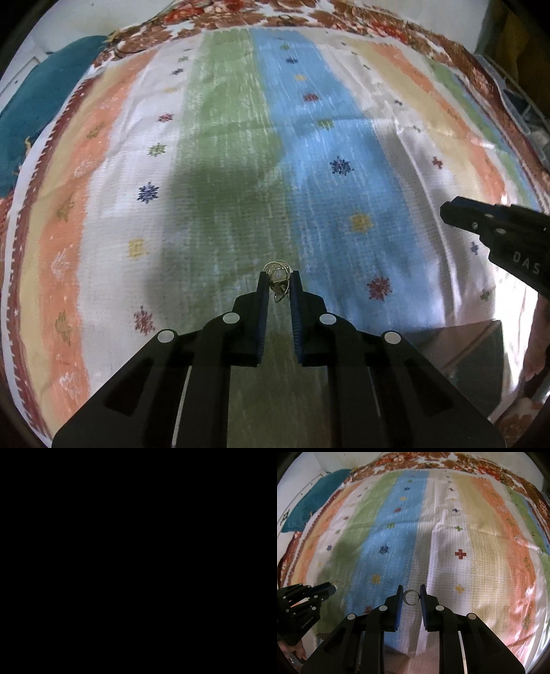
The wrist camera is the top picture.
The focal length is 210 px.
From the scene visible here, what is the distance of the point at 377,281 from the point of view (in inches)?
6.13

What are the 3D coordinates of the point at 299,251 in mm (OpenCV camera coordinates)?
(16, 19, 162)

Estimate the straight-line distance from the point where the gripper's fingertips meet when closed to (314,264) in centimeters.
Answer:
4.0

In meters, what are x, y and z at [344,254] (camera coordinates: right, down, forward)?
(0.053, 0.022, 0.163)

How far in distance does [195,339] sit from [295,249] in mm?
107

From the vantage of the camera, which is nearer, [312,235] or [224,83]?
[312,235]

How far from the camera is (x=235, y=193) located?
17.8 cm

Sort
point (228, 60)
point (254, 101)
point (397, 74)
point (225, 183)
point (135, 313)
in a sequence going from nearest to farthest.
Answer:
point (135, 313) → point (225, 183) → point (254, 101) → point (228, 60) → point (397, 74)

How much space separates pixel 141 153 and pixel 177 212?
9.8 centimetres

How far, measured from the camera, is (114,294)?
0.131m

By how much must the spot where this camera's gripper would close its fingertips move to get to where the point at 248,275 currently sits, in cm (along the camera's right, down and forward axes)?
(-2.2, 0.0, 2.0)

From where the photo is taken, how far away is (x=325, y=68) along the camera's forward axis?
0.264 metres

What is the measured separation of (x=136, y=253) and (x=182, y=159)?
0.332ft

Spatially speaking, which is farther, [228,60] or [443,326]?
[228,60]

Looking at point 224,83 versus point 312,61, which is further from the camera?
point 312,61

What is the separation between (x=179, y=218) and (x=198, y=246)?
1.26 inches

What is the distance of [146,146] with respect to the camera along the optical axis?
0.192 meters

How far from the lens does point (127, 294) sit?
13.2 cm

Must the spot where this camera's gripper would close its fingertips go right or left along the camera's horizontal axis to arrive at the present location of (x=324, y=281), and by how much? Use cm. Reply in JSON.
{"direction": "right", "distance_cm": 3.5}

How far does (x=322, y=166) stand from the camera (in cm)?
19.3

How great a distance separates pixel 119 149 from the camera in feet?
0.617

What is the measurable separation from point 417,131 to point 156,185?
32.4 centimetres

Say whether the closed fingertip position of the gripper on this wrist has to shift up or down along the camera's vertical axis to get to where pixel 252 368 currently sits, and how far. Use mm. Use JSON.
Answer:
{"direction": "down", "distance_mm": 63}

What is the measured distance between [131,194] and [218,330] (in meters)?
0.171

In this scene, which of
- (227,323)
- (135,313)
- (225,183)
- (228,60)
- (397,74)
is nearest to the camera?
(227,323)

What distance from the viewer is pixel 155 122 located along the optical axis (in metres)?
0.206

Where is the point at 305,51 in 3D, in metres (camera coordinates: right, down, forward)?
(0.050, -0.325, 0.288)
